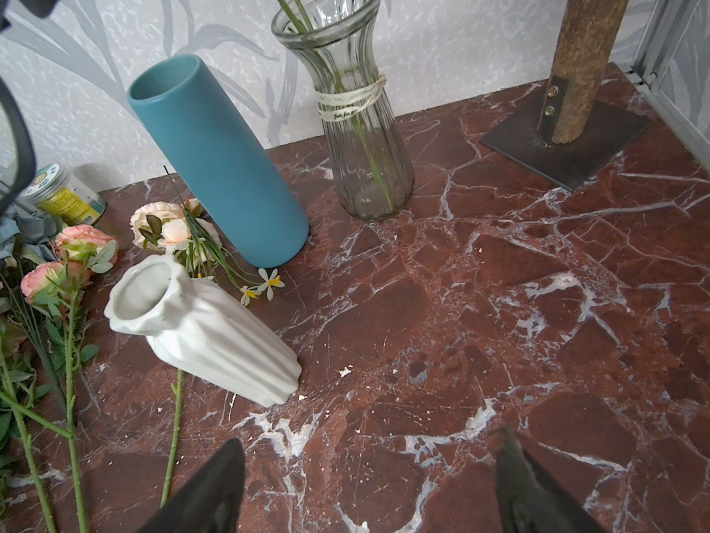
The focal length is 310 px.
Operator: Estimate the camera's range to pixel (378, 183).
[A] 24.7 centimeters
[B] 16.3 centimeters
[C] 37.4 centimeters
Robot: [C]
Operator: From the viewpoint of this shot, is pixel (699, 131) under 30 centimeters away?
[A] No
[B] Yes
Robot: [A]
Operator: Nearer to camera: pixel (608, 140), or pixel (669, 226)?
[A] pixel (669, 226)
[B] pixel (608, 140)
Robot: [A]
